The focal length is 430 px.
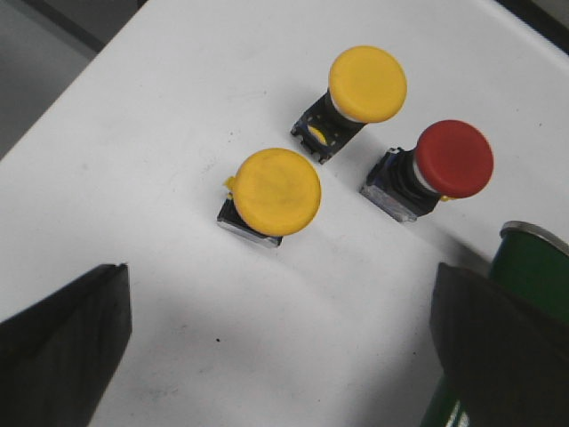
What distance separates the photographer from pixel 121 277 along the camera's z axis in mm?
95

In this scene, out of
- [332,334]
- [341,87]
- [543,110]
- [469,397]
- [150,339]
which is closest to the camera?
[469,397]

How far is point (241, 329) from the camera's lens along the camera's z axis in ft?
0.79

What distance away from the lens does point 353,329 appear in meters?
0.25

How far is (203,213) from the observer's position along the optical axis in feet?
0.81

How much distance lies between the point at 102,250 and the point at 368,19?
0.737ft

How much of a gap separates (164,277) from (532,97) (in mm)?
281

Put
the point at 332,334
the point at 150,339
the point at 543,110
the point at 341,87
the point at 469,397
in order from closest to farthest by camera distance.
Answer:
1. the point at 469,397
2. the point at 341,87
3. the point at 150,339
4. the point at 332,334
5. the point at 543,110

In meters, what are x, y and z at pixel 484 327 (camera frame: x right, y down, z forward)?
(0.038, 0.026, 0.084)

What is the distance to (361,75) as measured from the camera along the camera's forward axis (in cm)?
20.3

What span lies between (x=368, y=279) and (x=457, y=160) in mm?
94

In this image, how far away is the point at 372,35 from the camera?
29.8cm

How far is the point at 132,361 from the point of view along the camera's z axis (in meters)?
0.23

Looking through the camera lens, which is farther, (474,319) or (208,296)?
(208,296)

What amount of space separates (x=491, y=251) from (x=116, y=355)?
0.836 feet

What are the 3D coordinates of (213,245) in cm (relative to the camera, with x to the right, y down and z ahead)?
(-4.0, 2.9, 24.6)

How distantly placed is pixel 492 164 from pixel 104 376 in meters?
0.19

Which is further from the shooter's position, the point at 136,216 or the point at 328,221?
the point at 328,221

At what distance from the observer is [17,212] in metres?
0.23

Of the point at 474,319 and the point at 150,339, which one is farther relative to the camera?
the point at 150,339

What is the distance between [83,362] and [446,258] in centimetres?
24.1

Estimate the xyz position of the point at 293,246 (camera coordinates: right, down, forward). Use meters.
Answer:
(0.005, 0.031, 0.256)

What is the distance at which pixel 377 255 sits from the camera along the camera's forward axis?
266mm
